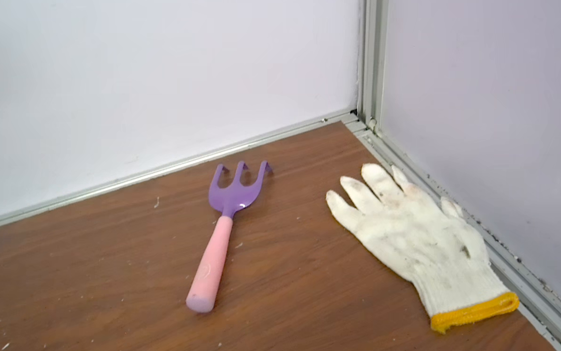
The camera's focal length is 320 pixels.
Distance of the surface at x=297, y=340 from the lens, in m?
0.276
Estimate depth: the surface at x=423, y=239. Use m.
0.338
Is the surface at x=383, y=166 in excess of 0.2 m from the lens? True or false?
true
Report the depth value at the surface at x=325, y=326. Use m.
0.282
